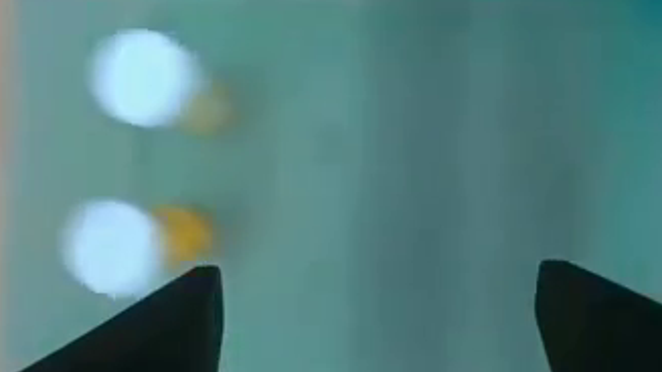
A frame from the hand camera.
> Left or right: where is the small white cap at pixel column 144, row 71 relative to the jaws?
The small white cap at pixel column 144, row 71? left.
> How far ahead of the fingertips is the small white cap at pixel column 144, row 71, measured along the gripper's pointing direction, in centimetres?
Approx. 8.4 centimetres.
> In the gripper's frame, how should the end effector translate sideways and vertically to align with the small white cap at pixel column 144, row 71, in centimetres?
The gripper should go 5.8 centimetres left and 2.1 centimetres up.
